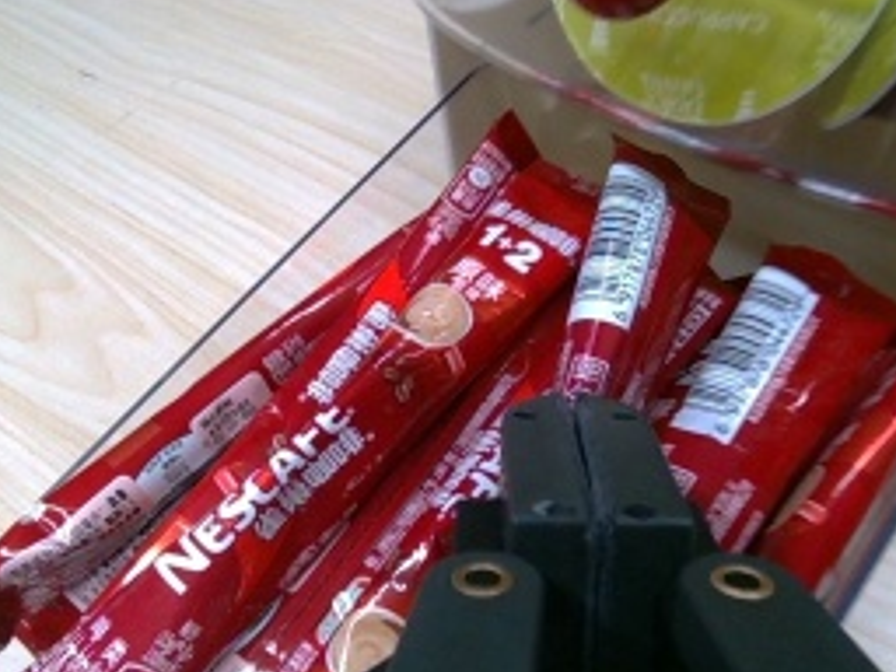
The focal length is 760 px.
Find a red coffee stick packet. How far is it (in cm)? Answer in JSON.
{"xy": [757, 404], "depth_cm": 12.4}
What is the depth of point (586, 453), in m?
0.093
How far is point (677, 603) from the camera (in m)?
0.071
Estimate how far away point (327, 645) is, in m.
0.124
